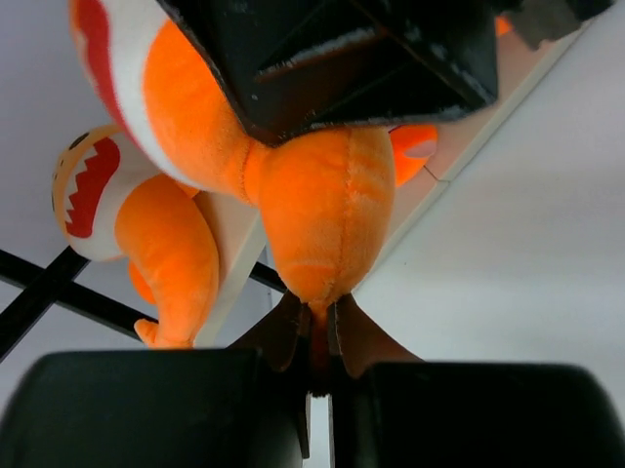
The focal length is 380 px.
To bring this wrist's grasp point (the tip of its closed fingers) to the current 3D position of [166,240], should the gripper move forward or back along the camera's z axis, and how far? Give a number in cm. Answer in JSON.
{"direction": "forward", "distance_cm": 11.6}

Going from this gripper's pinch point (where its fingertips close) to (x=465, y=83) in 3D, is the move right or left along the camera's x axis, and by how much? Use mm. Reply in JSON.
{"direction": "right", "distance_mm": 24}

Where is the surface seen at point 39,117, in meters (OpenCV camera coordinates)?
(-0.355, -0.150, 0.481)

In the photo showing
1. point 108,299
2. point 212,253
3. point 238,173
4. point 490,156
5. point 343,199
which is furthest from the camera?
point 108,299

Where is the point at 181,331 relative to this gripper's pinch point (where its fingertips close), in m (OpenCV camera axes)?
(-0.098, 0.050, 0.121)

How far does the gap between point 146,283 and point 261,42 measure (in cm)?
24.2

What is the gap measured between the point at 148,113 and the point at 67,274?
0.320 meters

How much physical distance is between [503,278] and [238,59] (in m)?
0.357

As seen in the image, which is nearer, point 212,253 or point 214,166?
point 214,166

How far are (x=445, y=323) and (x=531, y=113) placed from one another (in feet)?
0.747

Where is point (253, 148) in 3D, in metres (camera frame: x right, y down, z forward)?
(-0.020, -0.027, 0.118)

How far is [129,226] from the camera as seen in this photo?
0.272m

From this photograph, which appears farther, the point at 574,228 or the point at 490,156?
the point at 490,156

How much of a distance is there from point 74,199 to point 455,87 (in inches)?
11.74

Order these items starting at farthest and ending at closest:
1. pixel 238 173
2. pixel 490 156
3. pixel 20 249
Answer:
1. pixel 20 249
2. pixel 490 156
3. pixel 238 173

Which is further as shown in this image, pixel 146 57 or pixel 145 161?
pixel 145 161

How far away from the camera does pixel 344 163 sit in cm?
9.9

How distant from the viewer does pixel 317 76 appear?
0.281 ft

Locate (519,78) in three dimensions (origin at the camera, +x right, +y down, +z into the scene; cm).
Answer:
(16.9, -13.1, 31.7)

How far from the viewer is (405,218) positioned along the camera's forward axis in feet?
1.357

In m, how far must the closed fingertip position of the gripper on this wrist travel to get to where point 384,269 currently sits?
0.336

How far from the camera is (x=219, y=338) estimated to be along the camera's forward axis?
0.630 m

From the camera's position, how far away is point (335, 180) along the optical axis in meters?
0.099

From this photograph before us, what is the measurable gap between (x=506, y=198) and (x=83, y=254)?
382mm

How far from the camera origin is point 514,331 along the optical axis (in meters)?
0.368

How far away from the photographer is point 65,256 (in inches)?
14.96

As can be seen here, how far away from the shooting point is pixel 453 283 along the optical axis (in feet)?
1.340
